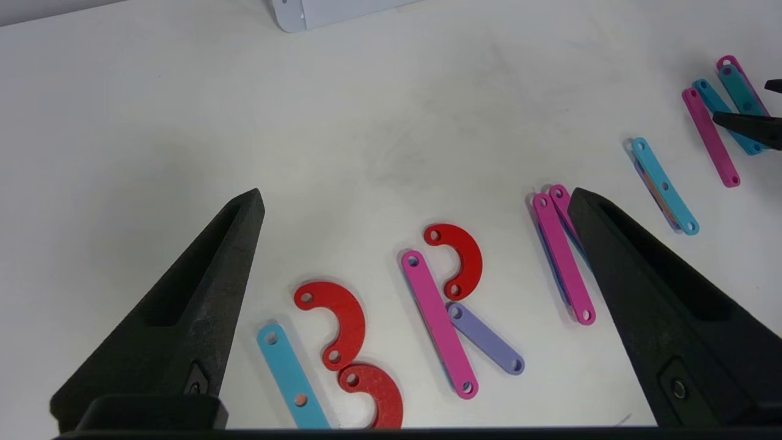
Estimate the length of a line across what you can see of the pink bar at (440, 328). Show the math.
True size ~ 13.2 cm
Edges: (408, 251), (470, 398)
Apparent size = sqrt((470 - 408)**2 + (398 - 251)**2) = 160 px
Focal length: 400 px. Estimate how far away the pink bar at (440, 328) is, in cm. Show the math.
Depth = focal length * true size / apparent size = 400 * 13.2 / 160 = 33.0 cm
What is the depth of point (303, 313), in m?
0.312
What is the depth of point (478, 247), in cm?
35.5
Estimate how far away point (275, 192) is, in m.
0.327
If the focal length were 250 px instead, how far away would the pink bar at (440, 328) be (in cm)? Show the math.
Depth = focal length * true size / apparent size = 250 * 13.2 / 160 = 20.6 cm
